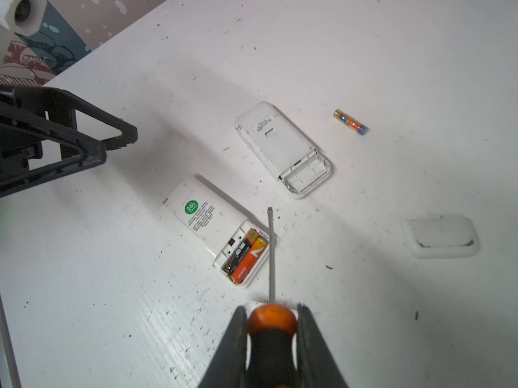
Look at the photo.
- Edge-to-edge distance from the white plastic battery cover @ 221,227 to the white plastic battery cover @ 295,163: 46 millimetres
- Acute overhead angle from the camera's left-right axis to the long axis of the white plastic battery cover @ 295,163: 56°
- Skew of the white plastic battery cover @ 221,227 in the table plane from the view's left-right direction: 45°
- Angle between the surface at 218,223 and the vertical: 89°
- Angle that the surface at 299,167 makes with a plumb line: 56°
